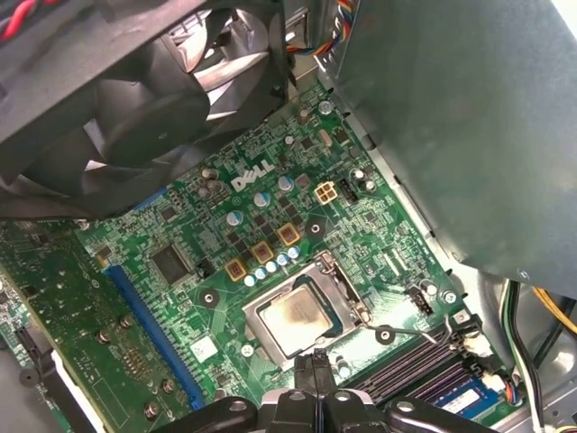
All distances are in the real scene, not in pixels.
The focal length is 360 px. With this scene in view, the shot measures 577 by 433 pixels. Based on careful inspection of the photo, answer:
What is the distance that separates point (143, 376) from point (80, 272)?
0.06 meters

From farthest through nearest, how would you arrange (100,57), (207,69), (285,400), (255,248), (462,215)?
(255,248) → (462,215) → (207,69) → (285,400) → (100,57)

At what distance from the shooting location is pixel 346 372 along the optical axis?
0.21 metres

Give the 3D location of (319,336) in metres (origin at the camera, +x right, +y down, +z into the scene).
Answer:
(0.018, 0.066, 0.205)

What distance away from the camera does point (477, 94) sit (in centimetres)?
10.2

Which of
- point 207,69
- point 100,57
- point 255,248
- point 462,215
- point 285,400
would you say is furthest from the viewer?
point 255,248

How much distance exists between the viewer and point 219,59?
0.468 feet

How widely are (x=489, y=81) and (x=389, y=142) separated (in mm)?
98

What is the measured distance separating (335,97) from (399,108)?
0.226ft

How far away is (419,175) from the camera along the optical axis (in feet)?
0.60

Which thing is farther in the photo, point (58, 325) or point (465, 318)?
point (465, 318)

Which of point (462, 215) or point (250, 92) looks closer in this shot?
point (250, 92)

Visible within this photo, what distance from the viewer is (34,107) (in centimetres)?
6.7

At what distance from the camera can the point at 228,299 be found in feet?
0.69

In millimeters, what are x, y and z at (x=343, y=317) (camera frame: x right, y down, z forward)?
(32, 56, 208)

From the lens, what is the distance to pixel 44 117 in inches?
2.70

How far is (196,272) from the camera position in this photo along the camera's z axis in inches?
8.27

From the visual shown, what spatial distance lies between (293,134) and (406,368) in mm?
152

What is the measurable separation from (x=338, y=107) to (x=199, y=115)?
120mm

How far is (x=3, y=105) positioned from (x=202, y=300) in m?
0.16

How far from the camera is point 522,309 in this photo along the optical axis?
218mm

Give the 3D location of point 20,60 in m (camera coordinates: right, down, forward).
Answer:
(-0.051, -0.030, 0.067)
